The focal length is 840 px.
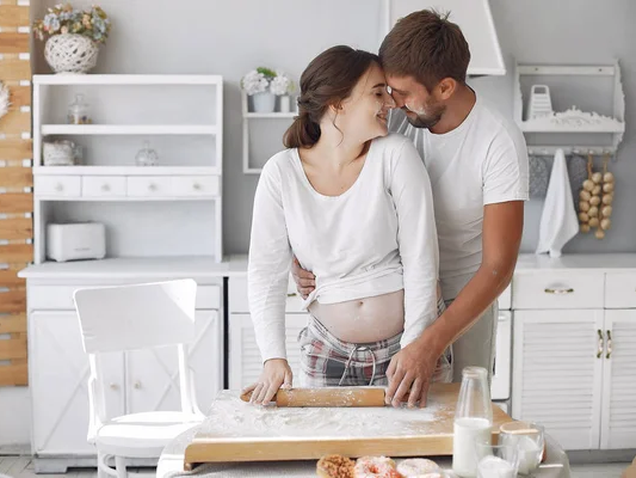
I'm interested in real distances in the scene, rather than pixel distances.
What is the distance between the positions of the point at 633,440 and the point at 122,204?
2505 mm

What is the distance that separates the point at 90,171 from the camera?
3.60 meters

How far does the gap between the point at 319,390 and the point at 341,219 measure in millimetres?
369

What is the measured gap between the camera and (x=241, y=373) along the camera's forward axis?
11.4 feet

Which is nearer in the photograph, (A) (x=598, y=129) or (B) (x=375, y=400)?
(B) (x=375, y=400)

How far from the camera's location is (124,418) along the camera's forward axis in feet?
9.31

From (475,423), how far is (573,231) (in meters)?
2.64

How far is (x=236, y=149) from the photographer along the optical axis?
12.8ft

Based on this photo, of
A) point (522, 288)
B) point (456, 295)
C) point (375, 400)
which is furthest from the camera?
point (522, 288)

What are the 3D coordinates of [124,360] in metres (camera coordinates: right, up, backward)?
(-0.79, -0.49, -3.45)

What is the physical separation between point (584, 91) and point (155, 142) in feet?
6.67

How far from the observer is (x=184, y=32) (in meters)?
3.85

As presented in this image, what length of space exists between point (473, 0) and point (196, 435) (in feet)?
8.58

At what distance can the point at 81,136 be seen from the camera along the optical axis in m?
3.87

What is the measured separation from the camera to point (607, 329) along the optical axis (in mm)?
3567

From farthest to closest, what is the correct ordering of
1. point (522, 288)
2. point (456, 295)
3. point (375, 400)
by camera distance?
point (522, 288) > point (456, 295) > point (375, 400)

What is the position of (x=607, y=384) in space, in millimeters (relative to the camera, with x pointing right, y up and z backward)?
(1239, -620, -3592)

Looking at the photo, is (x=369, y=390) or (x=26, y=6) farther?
(x=26, y=6)

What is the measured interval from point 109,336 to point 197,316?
2.17 feet

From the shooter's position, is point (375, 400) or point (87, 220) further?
point (87, 220)

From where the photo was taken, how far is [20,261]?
12.2 feet

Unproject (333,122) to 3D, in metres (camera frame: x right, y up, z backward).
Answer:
(0.03, 0.26, -1.85)

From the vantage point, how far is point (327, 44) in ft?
12.8
